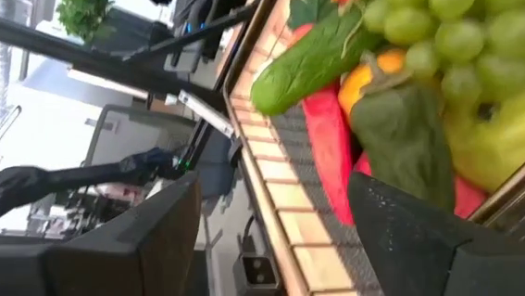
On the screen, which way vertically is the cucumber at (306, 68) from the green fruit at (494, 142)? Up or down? Up
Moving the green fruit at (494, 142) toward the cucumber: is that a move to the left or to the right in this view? Left
